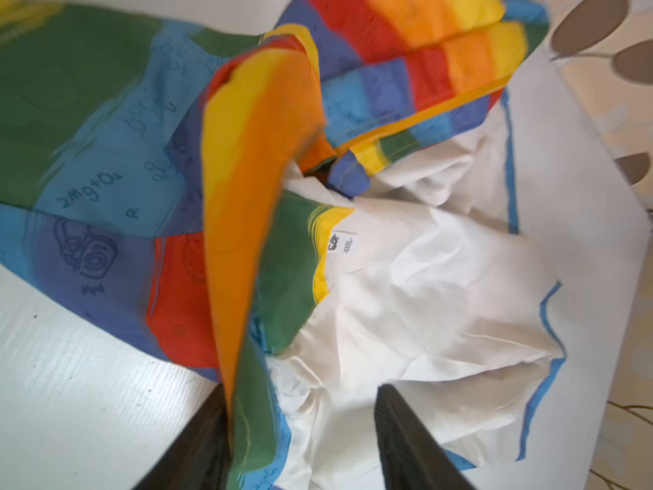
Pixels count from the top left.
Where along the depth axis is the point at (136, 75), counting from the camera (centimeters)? Somewhere near 17.8 centimeters.
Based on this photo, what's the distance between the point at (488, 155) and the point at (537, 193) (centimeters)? I'd say 16.1 centimeters.
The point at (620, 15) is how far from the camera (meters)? Maybe 0.398 meters.
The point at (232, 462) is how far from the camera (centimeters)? The camera is 8.2 centimeters from the point at (232, 462).
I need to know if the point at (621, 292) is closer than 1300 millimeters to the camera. Yes.
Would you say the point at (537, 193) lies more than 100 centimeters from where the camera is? No.
